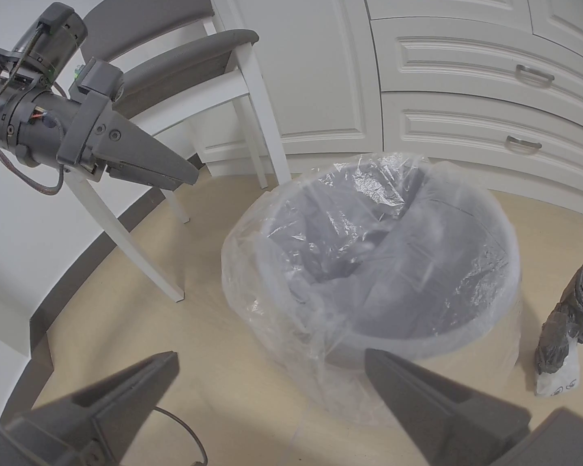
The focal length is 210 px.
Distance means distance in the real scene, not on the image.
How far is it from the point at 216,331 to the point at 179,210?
1.652 ft

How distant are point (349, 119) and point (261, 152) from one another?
35.5 cm

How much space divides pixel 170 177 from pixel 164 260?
591 mm

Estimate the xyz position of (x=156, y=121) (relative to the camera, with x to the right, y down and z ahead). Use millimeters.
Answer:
(-188, -166, 248)

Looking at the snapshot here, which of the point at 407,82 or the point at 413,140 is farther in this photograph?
the point at 413,140

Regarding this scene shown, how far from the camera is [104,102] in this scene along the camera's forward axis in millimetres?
88

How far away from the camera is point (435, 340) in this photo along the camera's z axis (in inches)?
3.79

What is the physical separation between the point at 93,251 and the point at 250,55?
956mm

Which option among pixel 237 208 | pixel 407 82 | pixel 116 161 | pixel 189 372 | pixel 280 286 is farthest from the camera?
pixel 237 208

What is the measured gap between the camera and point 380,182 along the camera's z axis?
0.829 ft

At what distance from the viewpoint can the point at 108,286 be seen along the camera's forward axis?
1.872ft

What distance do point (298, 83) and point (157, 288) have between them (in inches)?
28.23

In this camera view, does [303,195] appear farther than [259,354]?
No

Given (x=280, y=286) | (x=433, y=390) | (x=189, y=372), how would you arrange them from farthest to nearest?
(x=189, y=372)
(x=280, y=286)
(x=433, y=390)

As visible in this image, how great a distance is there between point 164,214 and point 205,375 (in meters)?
0.763

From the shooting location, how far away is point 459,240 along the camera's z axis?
16.8 cm

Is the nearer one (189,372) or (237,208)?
(189,372)

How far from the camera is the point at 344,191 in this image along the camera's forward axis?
259mm

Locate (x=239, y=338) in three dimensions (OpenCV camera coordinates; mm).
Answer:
(-95, 202, 363)

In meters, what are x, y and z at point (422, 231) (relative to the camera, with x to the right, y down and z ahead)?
(0.131, -0.003, 0.195)

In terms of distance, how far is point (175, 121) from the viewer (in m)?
0.260

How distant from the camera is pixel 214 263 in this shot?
0.539 meters

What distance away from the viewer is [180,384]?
303 mm
